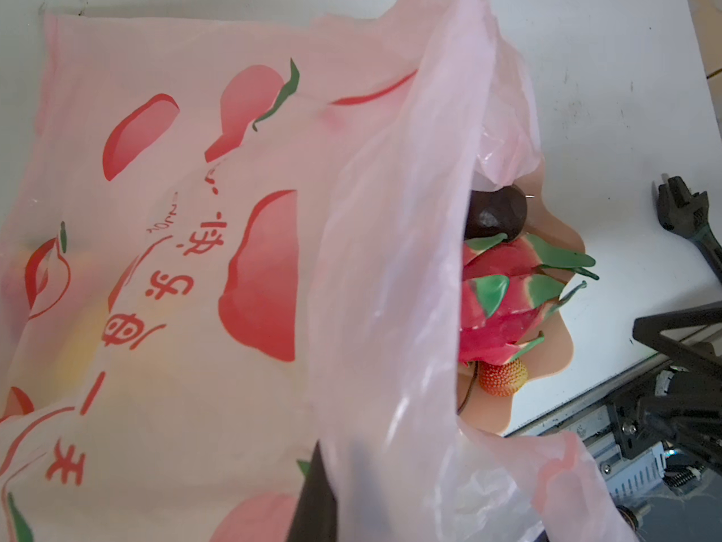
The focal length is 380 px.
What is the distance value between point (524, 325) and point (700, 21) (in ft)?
2.15

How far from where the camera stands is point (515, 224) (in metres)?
0.35

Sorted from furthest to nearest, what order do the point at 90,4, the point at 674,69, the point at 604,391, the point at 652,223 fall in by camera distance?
the point at 674,69
the point at 652,223
the point at 604,391
the point at 90,4

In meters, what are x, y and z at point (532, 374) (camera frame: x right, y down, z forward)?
(0.154, 0.086, 0.361)

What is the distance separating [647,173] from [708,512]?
0.41 metres

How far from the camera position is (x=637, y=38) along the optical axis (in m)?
0.56

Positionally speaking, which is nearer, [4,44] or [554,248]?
[4,44]

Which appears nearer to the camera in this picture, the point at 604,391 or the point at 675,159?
the point at 604,391

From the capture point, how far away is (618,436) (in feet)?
1.54

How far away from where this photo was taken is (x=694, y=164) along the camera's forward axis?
58.6 cm

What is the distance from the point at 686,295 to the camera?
0.56m

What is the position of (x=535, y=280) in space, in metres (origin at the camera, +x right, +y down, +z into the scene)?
(0.138, 0.007, 0.316)

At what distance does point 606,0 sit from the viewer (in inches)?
21.06

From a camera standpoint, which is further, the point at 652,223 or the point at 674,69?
the point at 674,69

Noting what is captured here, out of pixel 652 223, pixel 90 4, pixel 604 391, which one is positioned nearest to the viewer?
pixel 90 4

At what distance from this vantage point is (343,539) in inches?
2.65

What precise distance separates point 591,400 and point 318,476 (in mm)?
484

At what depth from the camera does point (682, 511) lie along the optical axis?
51.1 cm

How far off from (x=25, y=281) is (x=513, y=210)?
0.38m

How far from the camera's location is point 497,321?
30.9 cm

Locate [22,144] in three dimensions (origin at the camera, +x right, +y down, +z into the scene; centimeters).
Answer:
(-24.7, -8.6, 25.4)

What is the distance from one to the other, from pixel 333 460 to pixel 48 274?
26.9cm

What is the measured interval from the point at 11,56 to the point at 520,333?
43.8cm
